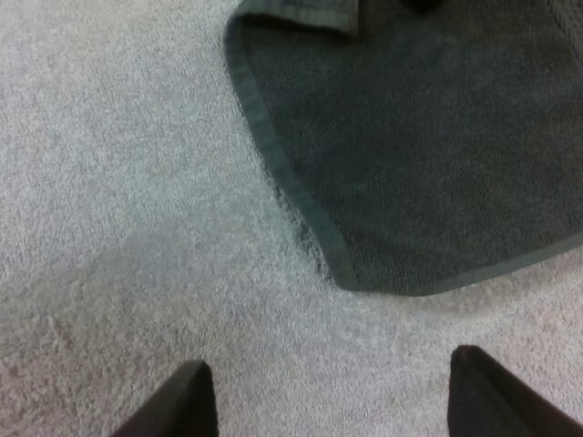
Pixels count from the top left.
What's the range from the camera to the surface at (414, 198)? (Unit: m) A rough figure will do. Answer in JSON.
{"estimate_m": 0.30}
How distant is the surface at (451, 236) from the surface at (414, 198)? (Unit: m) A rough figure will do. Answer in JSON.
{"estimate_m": 0.03}
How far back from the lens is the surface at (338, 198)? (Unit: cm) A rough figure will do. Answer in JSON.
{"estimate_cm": 30}
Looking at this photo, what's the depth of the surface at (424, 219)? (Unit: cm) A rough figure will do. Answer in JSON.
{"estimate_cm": 30}
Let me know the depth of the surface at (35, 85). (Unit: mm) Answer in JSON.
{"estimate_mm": 301}
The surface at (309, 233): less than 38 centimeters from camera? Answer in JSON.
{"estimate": true}
